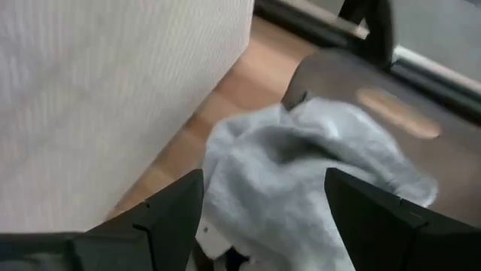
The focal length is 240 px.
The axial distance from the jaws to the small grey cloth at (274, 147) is 5 cm.
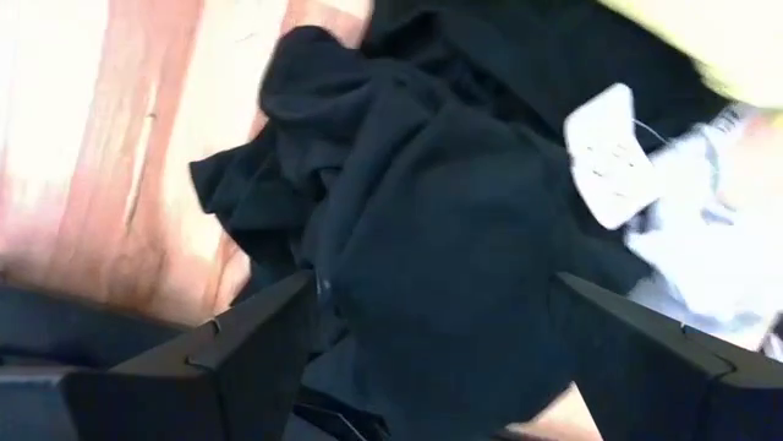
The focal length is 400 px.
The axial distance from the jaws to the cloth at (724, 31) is 9 cm.
